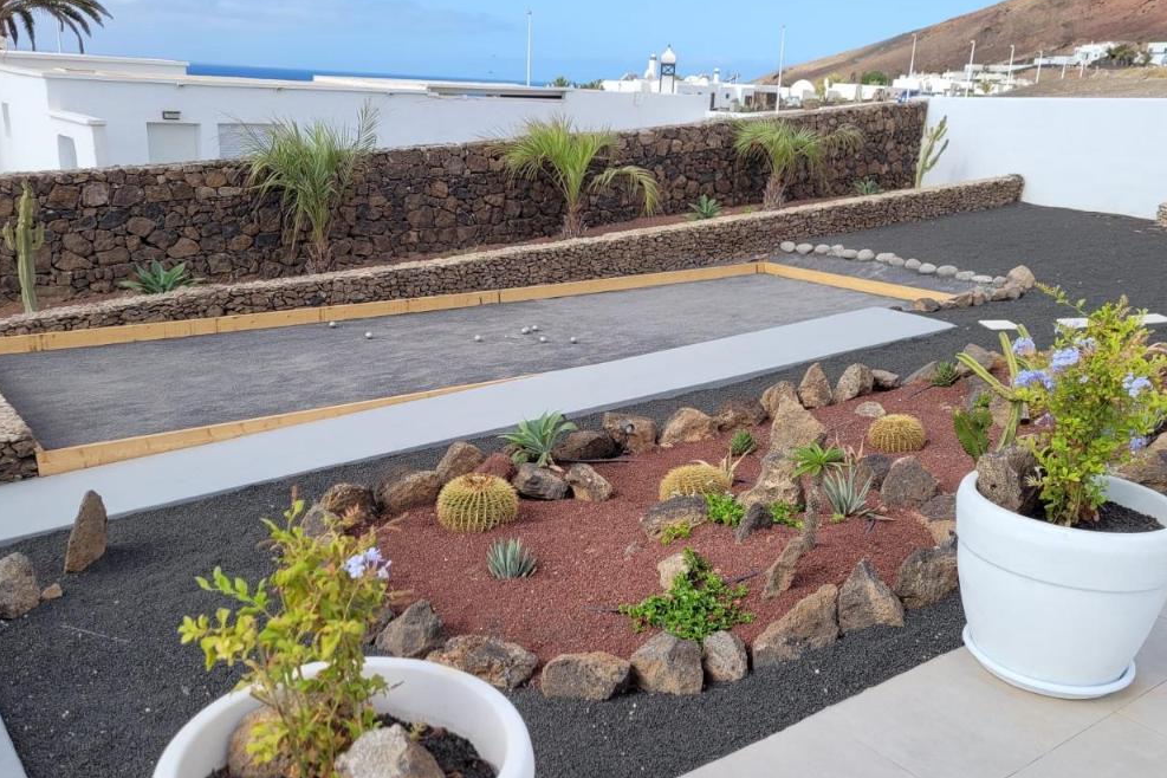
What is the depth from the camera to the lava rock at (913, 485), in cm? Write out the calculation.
Edge pixels: (880, 485), (939, 485)
Actual size across the view ≈ 28.3 cm
Size in the image = 939 − 880 = 59 px
Focal length ≈ 1000 px
Distance = focal length × actual size / size in the image = 1000 × 28.3 / 59 = 479.7 cm
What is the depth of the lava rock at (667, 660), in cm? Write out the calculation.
Edge pixels: (629, 663), (702, 663)
Actual size across the view ≈ 25.4 cm
Size in the image = 702 − 629 = 73 px
Distance = focal length × actual size / size in the image = 1000 × 25.4 / 73 = 347.9 cm
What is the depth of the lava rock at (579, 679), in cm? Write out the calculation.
Edge pixels: (539, 676), (630, 676)
Actual size across the view ≈ 31.7 cm
Size in the image = 630 − 539 = 91 px
Distance = focal length × actual size / size in the image = 1000 × 31.7 / 91 = 348.4 cm
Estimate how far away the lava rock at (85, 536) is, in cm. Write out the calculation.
Edge pixels: (96, 491), (76, 573)
Actual size across the view ≈ 40.0 cm
Size in the image = √((96 − 76)² + (573 − 491)²) = 84 px
Distance = focal length × actual size / size in the image = 1000 × 40.0 / 84 = 476.2 cm
